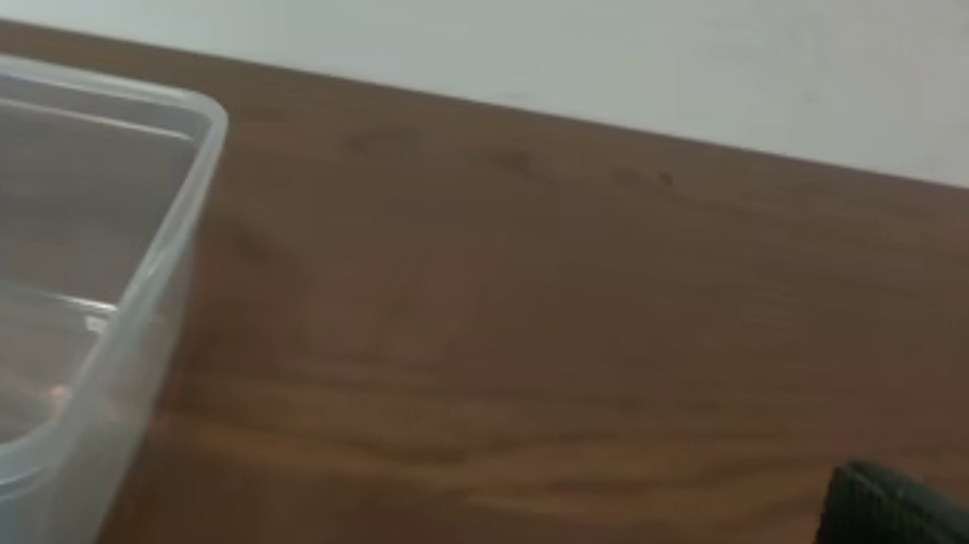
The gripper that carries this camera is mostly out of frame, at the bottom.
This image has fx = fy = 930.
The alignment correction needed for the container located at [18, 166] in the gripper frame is 13cm to the left and 6cm down.
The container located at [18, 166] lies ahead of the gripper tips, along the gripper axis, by 25cm.
